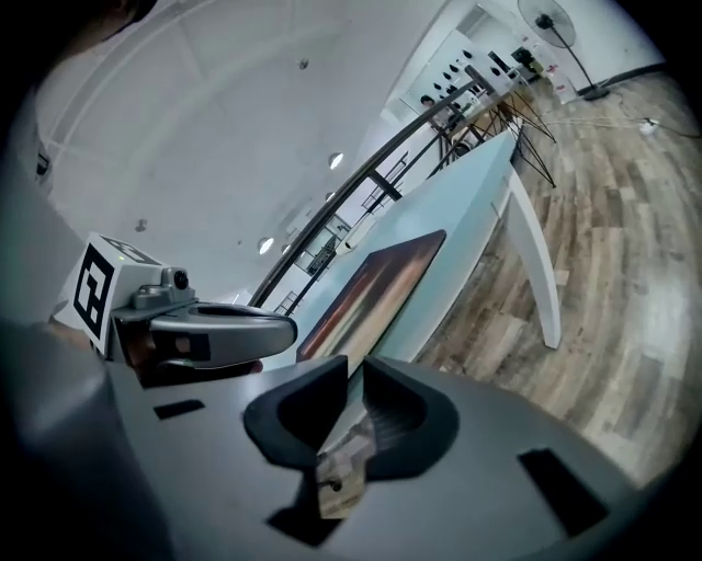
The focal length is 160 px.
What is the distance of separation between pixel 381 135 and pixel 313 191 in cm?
390.2

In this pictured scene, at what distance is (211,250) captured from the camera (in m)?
3.414

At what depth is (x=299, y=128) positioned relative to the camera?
124.79 inches

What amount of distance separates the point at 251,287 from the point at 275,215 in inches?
106.15

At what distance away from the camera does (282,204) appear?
5253 millimetres

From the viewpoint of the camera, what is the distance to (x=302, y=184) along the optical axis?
5437 millimetres

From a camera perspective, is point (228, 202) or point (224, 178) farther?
point (228, 202)

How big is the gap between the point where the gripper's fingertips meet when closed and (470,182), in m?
0.243

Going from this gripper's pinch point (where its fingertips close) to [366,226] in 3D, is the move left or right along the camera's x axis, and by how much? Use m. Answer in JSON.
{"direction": "right", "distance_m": 0.045}

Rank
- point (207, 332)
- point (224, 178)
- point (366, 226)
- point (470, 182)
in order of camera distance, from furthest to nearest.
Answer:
point (224, 178), point (366, 226), point (470, 182), point (207, 332)

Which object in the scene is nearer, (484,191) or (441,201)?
(484,191)

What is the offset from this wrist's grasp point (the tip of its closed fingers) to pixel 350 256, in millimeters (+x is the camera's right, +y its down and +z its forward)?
(-13, -111, 427)

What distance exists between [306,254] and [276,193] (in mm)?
3488

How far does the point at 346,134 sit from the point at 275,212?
3.416m

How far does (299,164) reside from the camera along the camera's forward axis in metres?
4.391

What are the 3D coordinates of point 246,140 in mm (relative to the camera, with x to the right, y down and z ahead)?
(-2106, -2562, 2279)

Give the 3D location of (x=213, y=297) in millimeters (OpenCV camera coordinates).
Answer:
(-3341, 534, 3127)

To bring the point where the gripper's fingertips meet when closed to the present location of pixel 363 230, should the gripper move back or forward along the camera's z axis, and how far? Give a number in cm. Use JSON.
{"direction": "forward", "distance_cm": 47.9}

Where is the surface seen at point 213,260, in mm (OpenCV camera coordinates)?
(-3841, -387, 3608)

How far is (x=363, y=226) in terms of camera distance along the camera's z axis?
1.924ft

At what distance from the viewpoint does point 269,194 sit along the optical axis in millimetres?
4244

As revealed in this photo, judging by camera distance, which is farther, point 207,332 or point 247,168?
point 247,168

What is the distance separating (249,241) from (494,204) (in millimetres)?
6071

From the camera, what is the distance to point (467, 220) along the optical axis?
14.0 centimetres

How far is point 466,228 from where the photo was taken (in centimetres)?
14.0

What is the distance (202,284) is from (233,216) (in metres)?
1.831

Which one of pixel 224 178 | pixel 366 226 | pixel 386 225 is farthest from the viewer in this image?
pixel 224 178
